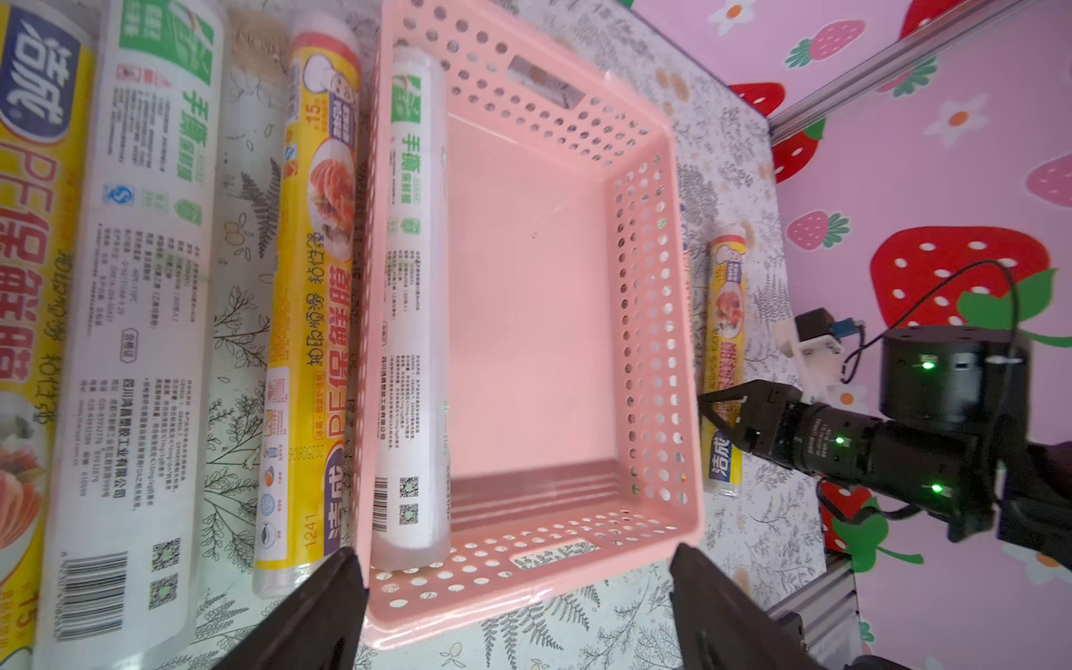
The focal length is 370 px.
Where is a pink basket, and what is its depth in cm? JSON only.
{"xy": [575, 440], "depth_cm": 32.3}
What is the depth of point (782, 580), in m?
0.48
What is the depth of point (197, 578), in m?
0.17
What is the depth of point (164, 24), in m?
0.17
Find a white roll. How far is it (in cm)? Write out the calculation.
Pixel: (411, 506)
Edges: (409, 567), (430, 56)
Size in pixels = sqrt((430 - 409)**2 + (567 - 56)**2) = 511 px
Actual size ~ 28.7 cm
Distance = focal length * actual size / size in pixels = 370 * 28.7 / 511 = 20.8 cm
